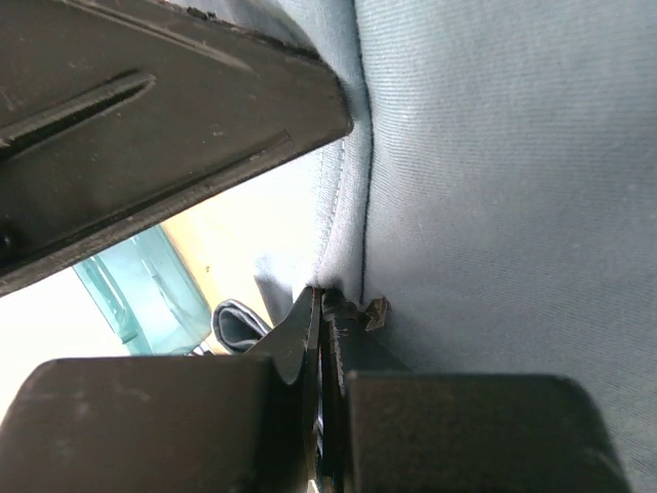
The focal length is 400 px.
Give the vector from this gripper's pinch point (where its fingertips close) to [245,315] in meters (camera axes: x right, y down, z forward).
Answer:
(-0.035, 0.013, 0.031)

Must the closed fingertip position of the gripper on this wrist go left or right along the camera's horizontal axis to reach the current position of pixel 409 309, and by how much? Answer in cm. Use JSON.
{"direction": "right", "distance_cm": 2.4}

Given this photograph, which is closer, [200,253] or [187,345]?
[200,253]

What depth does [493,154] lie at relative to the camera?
0.063m

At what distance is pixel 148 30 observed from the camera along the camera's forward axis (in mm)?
67

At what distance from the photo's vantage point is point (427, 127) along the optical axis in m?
0.070

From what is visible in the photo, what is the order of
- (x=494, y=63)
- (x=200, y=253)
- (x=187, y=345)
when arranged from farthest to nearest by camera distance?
(x=187, y=345), (x=200, y=253), (x=494, y=63)

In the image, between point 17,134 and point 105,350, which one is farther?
point 105,350

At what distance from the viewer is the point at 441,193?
7.5 cm

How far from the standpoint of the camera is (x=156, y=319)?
1.212ft

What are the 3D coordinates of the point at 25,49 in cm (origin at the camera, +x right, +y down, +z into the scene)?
(-5.1, -3.3, 6.7)

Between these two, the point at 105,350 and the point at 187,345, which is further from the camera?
the point at 105,350

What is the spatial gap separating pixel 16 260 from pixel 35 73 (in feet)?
0.109

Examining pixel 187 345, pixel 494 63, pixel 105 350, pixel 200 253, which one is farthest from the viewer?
pixel 105 350

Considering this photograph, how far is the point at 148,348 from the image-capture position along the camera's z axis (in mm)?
359

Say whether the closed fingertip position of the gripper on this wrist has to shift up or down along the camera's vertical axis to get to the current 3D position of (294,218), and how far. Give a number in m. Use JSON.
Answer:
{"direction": "up", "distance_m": 0.027}

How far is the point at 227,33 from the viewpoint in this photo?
2.67 inches

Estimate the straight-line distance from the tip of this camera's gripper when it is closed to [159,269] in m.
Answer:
0.283

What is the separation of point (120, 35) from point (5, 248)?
44mm

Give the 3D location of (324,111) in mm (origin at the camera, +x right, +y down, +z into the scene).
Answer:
(-1, -25, 73)

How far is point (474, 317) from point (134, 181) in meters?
0.075

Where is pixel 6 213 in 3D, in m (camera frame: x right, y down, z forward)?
(-0.060, -0.006, 0.074)

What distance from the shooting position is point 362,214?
102 millimetres

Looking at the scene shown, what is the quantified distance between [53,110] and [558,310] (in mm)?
95

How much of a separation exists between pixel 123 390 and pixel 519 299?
0.068m

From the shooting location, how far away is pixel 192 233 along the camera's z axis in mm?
301

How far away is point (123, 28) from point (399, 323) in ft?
0.301
